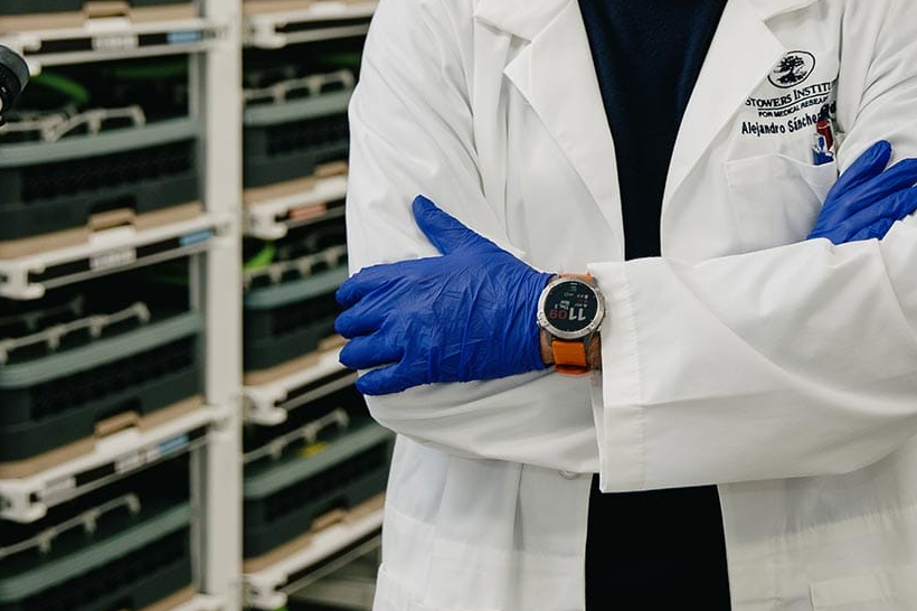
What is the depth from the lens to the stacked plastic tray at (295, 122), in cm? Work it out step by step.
Edges: (301, 44), (301, 178)
Physical size across the line of sight ≈ 29.4 cm
Size in pixels = 178 − 44 = 134 px
Focal length ≈ 1880 px
Distance from the camera = focal length × physical size ÷ size in pixels = 1880 × 29.4 ÷ 134 = 412.5 cm
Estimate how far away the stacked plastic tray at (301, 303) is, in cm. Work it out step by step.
Edges: (342, 218), (247, 372)
Physical size across the line of sight ≈ 39.2 cm
Size in pixels = √((342 − 247)² + (372 − 218)²) = 181 px
Distance from the camera = focal length × physical size ÷ size in pixels = 1880 × 39.2 ÷ 181 = 407.2 cm
